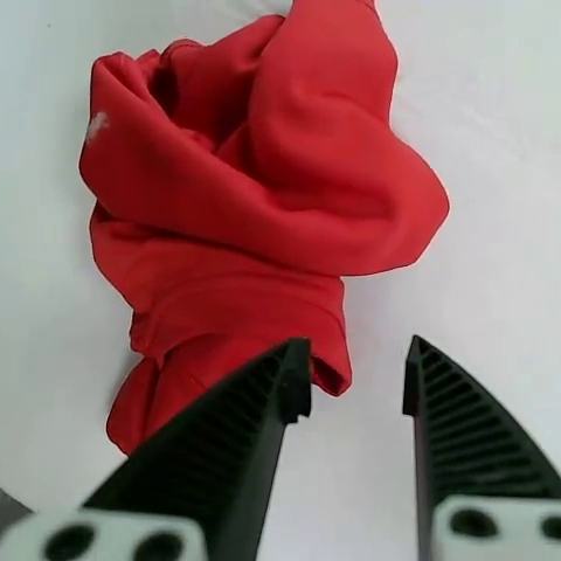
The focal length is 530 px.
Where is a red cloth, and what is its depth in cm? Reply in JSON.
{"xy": [251, 178], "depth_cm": 20.3}
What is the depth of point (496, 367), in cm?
24.2
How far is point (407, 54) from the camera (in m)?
0.237
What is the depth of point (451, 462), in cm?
9.0
